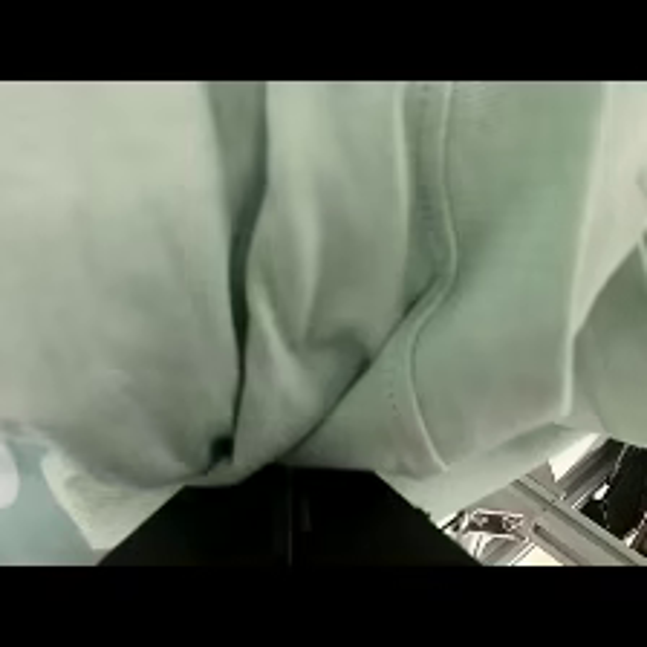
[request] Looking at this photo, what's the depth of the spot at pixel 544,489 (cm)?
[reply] I'd say 35.8 cm.
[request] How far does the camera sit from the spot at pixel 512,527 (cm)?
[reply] Looks like 36.4 cm.
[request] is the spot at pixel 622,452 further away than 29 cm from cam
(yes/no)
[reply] Yes.
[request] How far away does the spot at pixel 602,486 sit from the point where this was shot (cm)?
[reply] About 58.9 cm from the camera.
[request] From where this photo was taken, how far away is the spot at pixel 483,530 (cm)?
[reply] Close to 37.0 cm.
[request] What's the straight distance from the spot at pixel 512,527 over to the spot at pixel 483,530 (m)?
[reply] Approximately 0.015 m.
